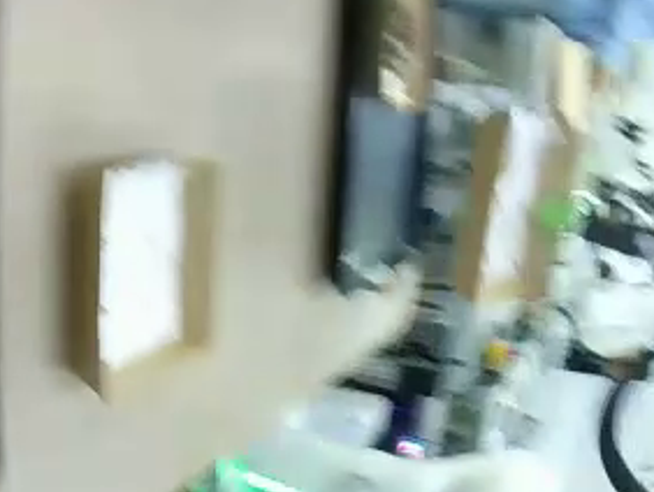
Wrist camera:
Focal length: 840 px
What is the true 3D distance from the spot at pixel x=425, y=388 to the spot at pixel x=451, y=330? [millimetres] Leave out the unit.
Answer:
210
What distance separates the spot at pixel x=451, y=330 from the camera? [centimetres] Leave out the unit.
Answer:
255.2
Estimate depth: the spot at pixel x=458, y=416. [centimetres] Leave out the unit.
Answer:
266.3
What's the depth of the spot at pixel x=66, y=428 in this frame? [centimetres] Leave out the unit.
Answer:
50.2
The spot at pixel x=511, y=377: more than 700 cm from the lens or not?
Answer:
no
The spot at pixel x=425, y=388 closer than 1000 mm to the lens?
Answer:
no
